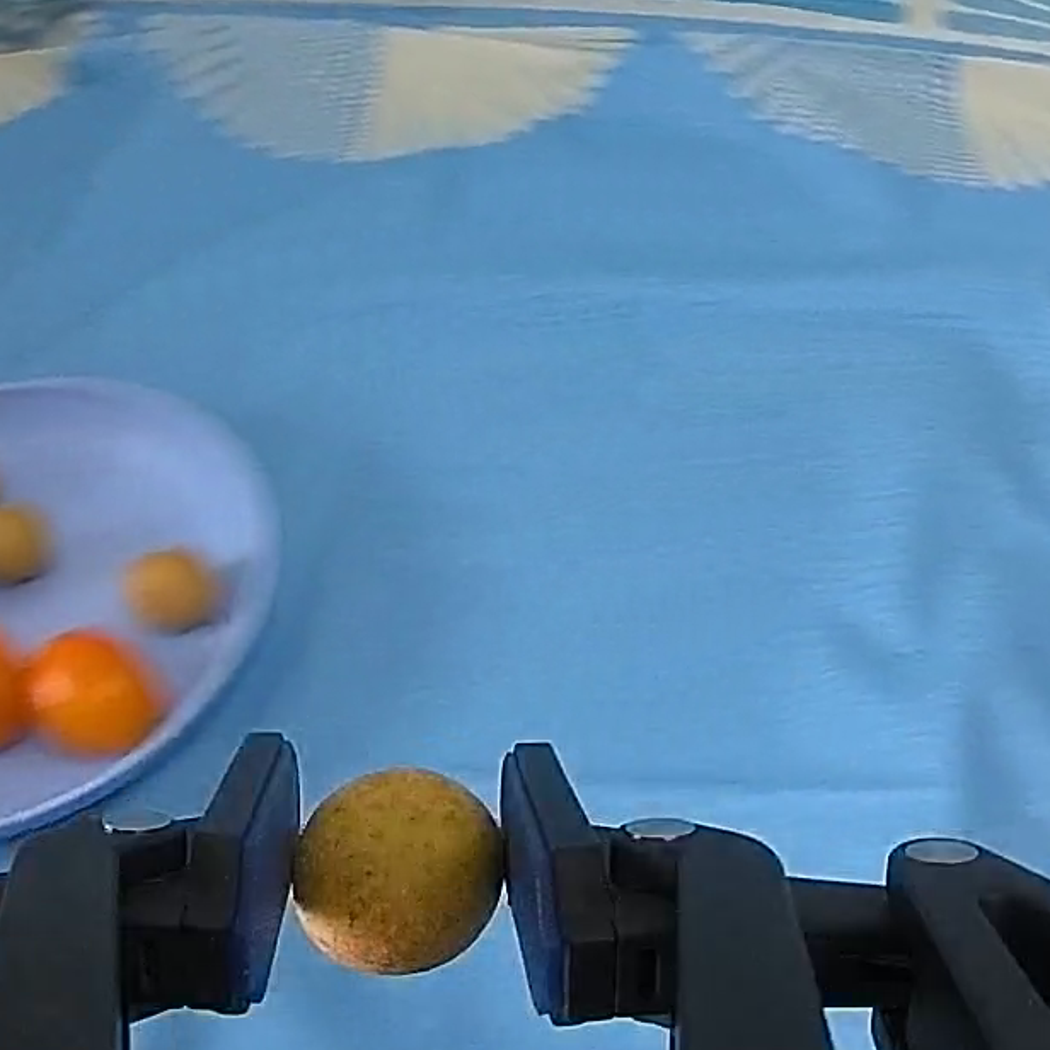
If the image were rotated 180 degrees, which side would the tomato at (x=98, y=694) be on, right or left? -> right
Would shifting the tomato at (x=98, y=694) to the left, in the camera's view, reduce its clearance from the yellow-green round fruit at (x=401, y=856)? -> no
Does dragging the plate at (x=126, y=471) rightward take it away from the middle of the image? -> no
